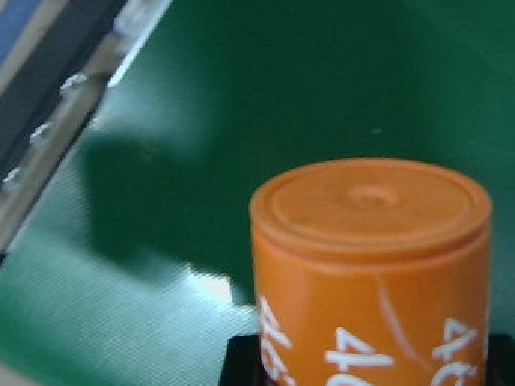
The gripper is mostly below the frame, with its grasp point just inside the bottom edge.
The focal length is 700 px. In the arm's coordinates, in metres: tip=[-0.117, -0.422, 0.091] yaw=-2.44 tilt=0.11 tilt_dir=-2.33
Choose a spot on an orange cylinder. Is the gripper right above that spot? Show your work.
Orange cylinder: pixel (372, 249)
Where the gripper would land: (368, 375)
Error right in the image ≈ -0.005 m
Error up in the image ≈ 0.041 m
Image right, in the arm's axes = (cos(yaw), sin(yaw)) = (cos(-2.44), sin(-2.44)) = (-0.764, -0.645)
Image up, in the arm's axes = (-sin(yaw), cos(yaw)) = (0.645, -0.764)
Move = error right × image right + error up × image up = -0.005 × (-0.764, -0.645) + 0.041 × (0.645, -0.764) = (0.030, -0.028) m
New position = tip + move = (-0.117, -0.422) + (0.030, -0.028) = (-0.087, -0.450) m
Distance to move = √(0.030² + (-0.028)²) = 0.041 m
Lined up (within 0.02 m)? 0.041 ≥ 0.02, so no
